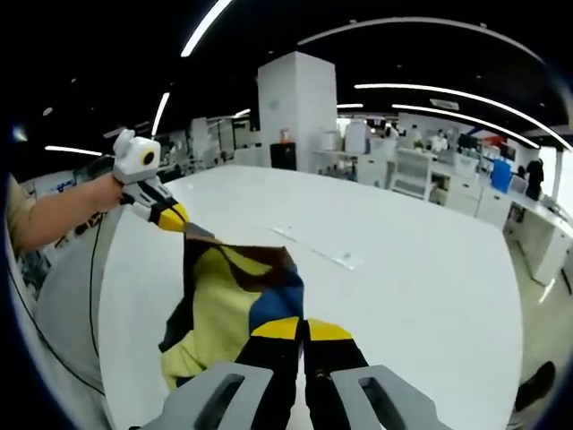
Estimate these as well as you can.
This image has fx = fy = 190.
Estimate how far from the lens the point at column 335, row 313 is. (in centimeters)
About 28.8 cm.
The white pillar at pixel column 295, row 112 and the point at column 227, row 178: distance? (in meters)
About 2.018 m.
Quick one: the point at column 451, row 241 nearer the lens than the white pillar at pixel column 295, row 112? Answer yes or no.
Yes.
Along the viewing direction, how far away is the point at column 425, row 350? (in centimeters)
About 19.2 cm.
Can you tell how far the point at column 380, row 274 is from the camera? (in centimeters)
About 35.8 cm.
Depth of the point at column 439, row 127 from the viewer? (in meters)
About 3.630 m.
